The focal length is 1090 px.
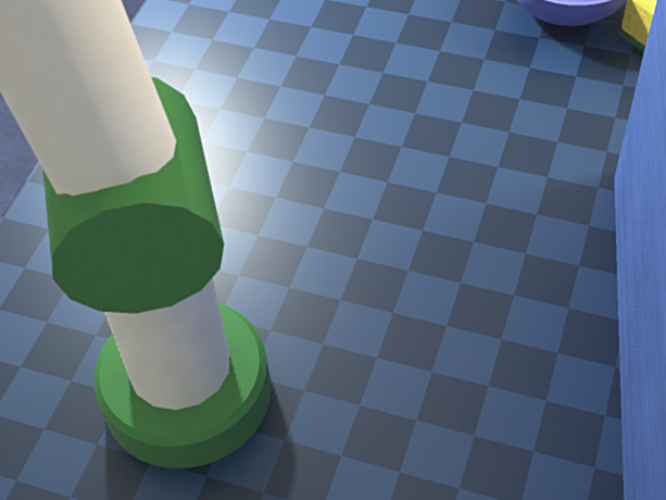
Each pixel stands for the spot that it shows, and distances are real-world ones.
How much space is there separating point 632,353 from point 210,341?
0.240m

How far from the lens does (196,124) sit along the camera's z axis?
1.766 feet

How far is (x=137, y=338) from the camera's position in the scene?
564 millimetres

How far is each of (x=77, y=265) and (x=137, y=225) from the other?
3.5cm

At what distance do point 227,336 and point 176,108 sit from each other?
0.176m

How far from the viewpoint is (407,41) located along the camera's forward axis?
33.63 inches

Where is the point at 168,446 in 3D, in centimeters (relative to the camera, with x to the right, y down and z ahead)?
(-9.2, 11.0, 60.9)

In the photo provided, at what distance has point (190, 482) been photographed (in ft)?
2.062

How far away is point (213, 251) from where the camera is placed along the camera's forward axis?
0.498m

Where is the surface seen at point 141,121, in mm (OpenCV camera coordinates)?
(-80, -54, 458)

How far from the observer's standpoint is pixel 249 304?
0.704 meters

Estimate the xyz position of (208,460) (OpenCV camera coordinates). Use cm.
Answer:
(-7.2, 12.2, 62.8)

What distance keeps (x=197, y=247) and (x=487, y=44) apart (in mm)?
430

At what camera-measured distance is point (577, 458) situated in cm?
62.6

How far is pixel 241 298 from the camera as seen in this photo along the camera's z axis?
70.8cm

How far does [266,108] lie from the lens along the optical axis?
0.816 metres
